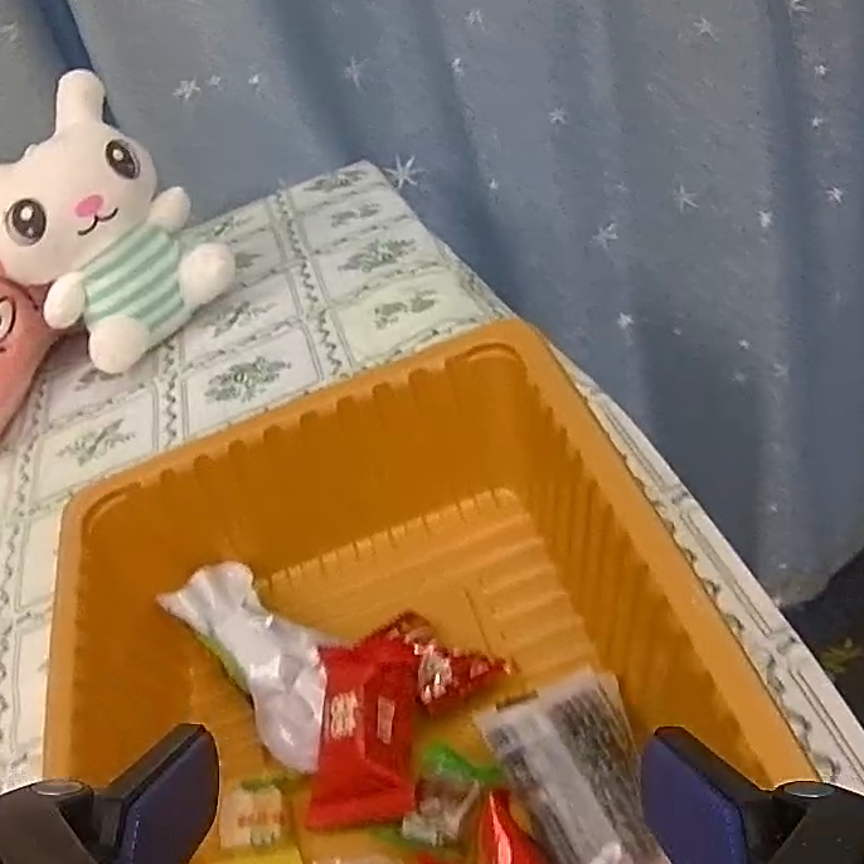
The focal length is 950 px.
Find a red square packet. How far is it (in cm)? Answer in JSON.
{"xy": [364, 738], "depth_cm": 30.3}
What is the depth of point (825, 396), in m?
0.992
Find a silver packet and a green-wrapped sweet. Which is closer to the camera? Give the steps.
Silver packet: pixel (251, 644), depth ≈ 35.3 cm
Green-wrapped sweet: pixel (446, 770), depth ≈ 30.0 cm
Compare the depths: 30.0 < 35.3
Closer: green-wrapped sweet
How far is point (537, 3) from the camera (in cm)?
70.9
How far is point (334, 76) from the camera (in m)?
0.731
